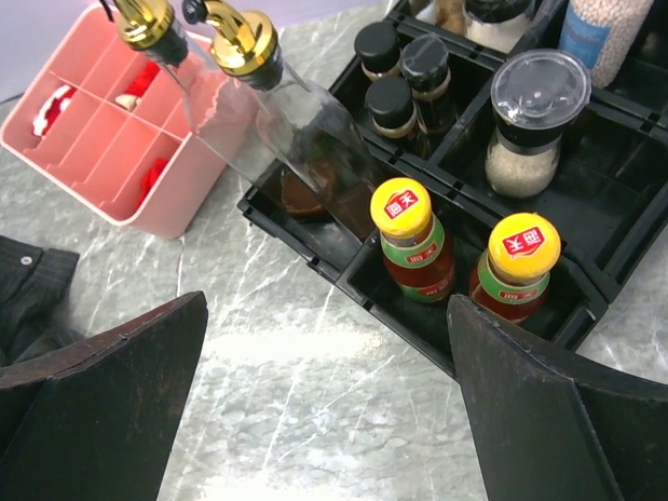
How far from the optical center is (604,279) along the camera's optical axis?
317 millimetres

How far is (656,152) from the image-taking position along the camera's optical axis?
0.319m

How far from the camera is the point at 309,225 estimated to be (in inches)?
18.50

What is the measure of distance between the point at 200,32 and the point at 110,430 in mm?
636

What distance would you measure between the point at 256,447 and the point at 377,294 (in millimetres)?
195

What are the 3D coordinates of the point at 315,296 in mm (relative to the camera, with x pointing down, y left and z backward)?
(48, 19, -445)

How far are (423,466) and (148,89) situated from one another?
51.9 cm

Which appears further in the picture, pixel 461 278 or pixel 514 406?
pixel 461 278

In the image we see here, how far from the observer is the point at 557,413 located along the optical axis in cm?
7.2

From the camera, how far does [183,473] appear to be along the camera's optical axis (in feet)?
1.427

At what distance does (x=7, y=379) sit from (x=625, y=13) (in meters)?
0.425

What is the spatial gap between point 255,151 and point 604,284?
288 mm

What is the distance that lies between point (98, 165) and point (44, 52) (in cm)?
31.4

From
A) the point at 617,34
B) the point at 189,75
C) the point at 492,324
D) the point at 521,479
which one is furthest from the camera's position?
the point at 617,34

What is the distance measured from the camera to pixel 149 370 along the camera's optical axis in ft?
0.356

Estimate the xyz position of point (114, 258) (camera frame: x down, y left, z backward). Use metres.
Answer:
(0.010, 0.284, -0.551)

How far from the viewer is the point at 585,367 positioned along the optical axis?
82mm

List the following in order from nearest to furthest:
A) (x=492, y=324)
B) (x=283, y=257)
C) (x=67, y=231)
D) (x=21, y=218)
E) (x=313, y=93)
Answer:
(x=492, y=324) < (x=313, y=93) < (x=283, y=257) < (x=67, y=231) < (x=21, y=218)

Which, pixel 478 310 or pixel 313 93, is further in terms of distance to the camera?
pixel 313 93

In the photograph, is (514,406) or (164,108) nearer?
(514,406)

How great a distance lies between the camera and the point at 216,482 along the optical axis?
0.422 meters

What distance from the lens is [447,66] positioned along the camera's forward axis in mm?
360

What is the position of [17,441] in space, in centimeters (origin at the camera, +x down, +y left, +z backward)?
(3.0, 4.9, -6.6)
